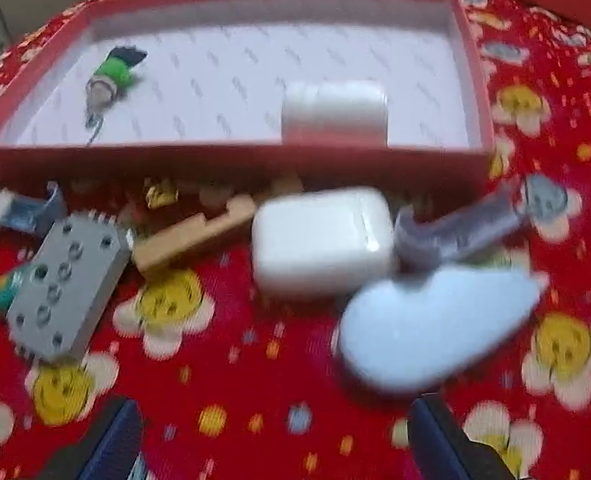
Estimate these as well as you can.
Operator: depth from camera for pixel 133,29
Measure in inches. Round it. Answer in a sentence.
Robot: It's about 12 inches away.
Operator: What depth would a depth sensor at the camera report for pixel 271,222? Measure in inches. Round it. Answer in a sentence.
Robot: It's 7 inches away.
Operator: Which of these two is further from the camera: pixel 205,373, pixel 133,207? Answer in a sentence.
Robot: It would be pixel 133,207.
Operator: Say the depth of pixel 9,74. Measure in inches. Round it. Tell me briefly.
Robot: Roughly 12 inches.
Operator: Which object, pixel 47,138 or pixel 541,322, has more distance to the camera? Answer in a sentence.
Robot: It would be pixel 47,138.
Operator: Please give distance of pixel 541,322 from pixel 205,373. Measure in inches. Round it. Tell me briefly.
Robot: Approximately 5 inches.
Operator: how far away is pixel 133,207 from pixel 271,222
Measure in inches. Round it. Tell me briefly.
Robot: Just about 3 inches.
